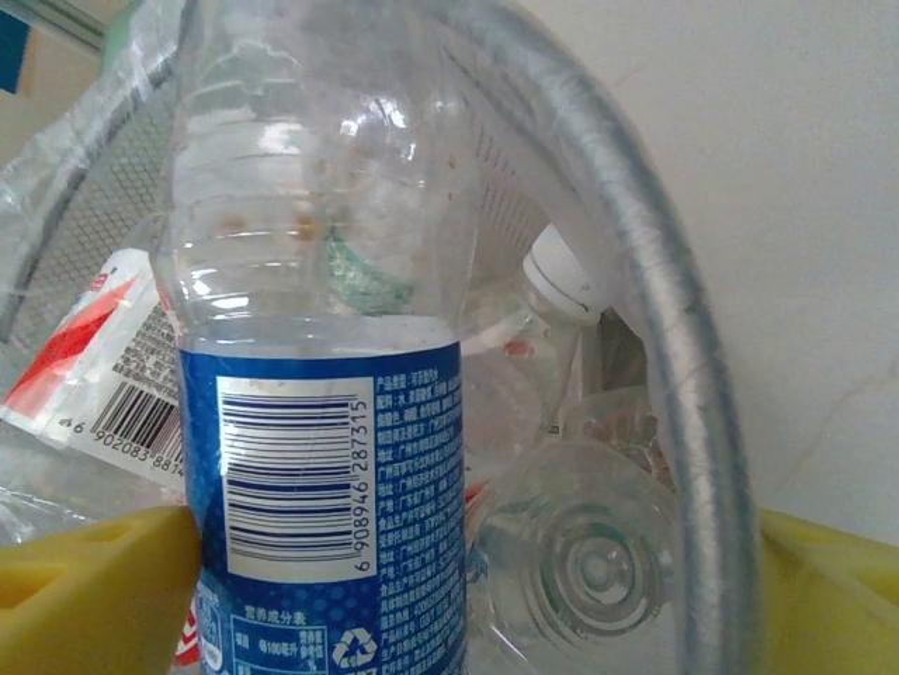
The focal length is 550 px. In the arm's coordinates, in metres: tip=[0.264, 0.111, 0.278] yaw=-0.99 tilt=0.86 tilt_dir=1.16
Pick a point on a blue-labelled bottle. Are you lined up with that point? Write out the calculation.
Blue-labelled bottle: pixel (329, 464)
Spot straight below the gripper: (467, 532)
Gap right in the image ≈ -0.012 m
Gap up in the image ≈ 0.011 m
Image right, in the arm's axes = (cos(yaw), sin(yaw)) = (cos(-0.99), sin(-0.99)) = (0.549, -0.836)
Image up, in the arm's axes = (-sin(yaw), cos(yaw)) = (0.836, 0.549)
Move = gap right × image right + gap up × image up = -0.012 × (0.549, -0.836) + 0.011 × (0.836, 0.549) = (0.003, 0.016) m
Goal = tip + move = (0.264, 0.111) + (0.003, 0.016) = (0.267, 0.127) m
Length of the move = √(0.003² + 0.016²) = 0.016 m
Lined up (within 0.02 m)? 0.016 < 0.02, so yes
